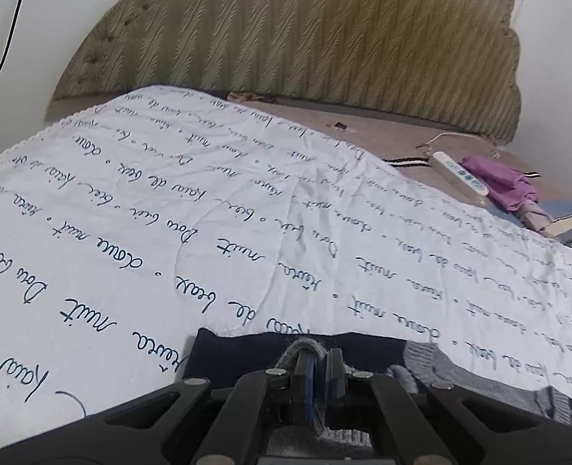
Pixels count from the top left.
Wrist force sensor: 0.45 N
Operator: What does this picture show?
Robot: A black gripper is over dark and grey fabric on a bed with a white sheet covered in cursive writing, with a padded headboard and a purple cloth in the background.
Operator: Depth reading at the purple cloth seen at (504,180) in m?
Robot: 0.871 m
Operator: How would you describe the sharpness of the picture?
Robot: Somewhat soft and grainy
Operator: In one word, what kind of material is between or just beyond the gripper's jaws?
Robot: Fabric
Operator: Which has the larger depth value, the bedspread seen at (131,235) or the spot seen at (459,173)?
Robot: The spot seen at (459,173)
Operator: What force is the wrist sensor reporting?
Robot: The wrist sensor is reporting 0.45 N.
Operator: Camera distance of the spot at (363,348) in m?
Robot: 0.282 m
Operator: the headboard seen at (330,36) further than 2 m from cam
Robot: Nope
